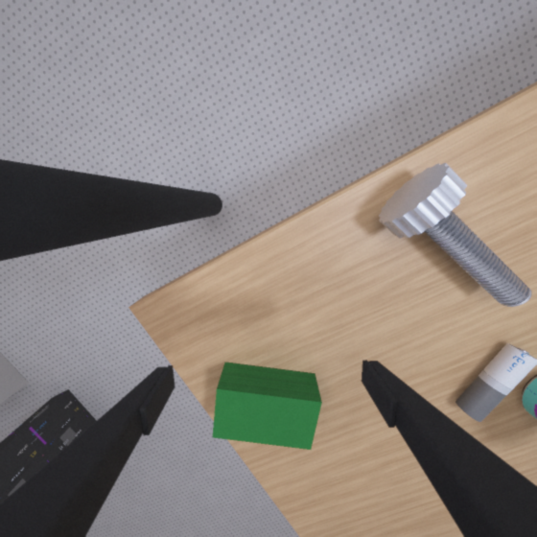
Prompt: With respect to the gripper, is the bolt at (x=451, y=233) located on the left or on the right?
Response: Pretty sure it's right.

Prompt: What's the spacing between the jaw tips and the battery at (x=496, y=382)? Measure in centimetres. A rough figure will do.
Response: 22 cm in a straight line.

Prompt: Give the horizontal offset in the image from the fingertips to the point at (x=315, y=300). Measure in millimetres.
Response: My estimate is 42 mm to the right.

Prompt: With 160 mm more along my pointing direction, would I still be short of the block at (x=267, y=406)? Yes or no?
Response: no

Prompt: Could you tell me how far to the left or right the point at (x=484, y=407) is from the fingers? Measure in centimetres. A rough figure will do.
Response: Best guess: 18 cm to the right.

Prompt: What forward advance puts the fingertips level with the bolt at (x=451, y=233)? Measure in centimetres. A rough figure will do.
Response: Looks like 6 cm.

